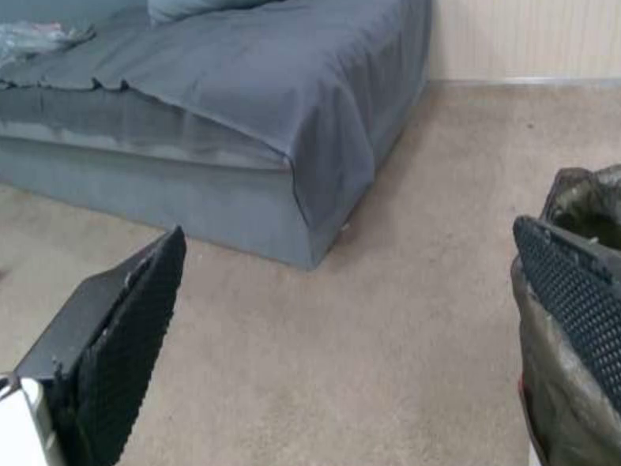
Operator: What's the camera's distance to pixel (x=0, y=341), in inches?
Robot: 30.3
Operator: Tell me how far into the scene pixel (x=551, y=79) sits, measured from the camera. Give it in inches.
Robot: 42.8
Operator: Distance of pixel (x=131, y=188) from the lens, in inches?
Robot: 36.9
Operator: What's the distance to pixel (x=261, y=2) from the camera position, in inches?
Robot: 41.3
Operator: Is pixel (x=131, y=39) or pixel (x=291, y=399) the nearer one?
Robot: pixel (x=291, y=399)
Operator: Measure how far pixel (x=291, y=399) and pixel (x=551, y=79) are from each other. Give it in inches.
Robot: 40.2
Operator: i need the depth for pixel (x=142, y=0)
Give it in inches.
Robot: 60.2
